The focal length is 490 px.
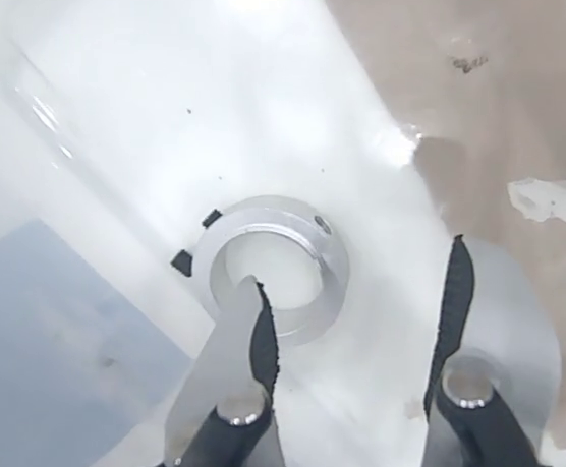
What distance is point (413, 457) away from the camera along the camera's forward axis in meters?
0.18

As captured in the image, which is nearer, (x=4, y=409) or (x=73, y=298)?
(x=73, y=298)

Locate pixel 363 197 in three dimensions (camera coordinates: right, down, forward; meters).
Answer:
(0.026, -0.011, 0.154)

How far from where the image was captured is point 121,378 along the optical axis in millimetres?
196

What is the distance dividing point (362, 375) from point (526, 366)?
0.09 metres

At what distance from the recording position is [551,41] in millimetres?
130

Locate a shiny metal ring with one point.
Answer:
(329,256)

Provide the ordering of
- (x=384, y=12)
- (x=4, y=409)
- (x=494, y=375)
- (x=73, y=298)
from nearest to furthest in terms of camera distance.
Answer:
(x=494, y=375) → (x=384, y=12) → (x=73, y=298) → (x=4, y=409)

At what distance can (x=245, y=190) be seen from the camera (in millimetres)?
161

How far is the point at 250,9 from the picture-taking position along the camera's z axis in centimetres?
14.3

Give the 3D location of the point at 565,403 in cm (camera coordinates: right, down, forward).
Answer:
(10.6, 6.3, 16.3)

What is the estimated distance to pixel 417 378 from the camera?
0.17 metres

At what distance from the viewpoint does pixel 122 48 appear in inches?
6.05

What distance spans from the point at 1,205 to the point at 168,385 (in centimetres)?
8.6

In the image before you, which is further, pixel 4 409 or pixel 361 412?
pixel 4 409

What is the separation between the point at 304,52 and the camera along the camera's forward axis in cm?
14.4

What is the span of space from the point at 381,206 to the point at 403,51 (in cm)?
4.5

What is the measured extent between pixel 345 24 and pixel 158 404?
0.15 metres
